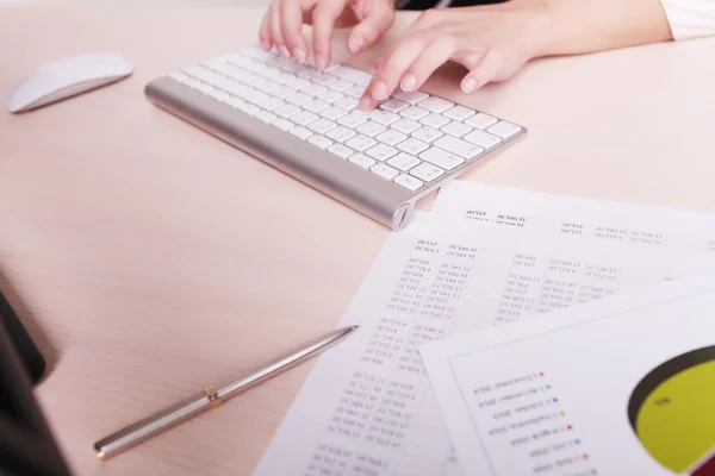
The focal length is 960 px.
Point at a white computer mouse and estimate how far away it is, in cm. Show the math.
Location: (67, 80)
Opposite edges: (7, 99), (126, 61)
Span in the image = sqrt((126 - 7)^2 + (99 - 61)^2) = 125 px
Real span: about 9.5 cm
Depth = focal length * real span / span in the image = 960 * 9.5 / 125 = 73.0 cm
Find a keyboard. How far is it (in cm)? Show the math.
Location: (331, 127)
Opposite edges: (149, 85), (499, 149)
Span in the image = sqrt((499 - 149)^2 + (149 - 85)^2) = 356 px
Real span: about 23.2 cm
Depth = focal length * real span / span in the image = 960 * 23.2 / 356 = 62.6 cm
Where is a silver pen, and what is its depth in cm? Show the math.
Location: (211, 398)
Opposite edges: (97, 452), (356, 326)
Span in the image = sqrt((356 - 97)^2 + (452 - 326)^2) = 288 px
Real span: about 14.1 cm
Depth = focal length * real span / span in the image = 960 * 14.1 / 288 = 47.0 cm
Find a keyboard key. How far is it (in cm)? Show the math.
Location: (458, 146)
Opposite edges: (435, 141), (483, 151)
Span in the image = sqrt((483 - 435)^2 + (151 - 141)^2) = 49 px
Real span: about 3.0 cm
Depth = focal length * real span / span in the image = 960 * 3.0 / 49 = 58.8 cm
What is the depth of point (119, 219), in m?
0.588
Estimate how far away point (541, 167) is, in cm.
58.8
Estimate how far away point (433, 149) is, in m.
0.592
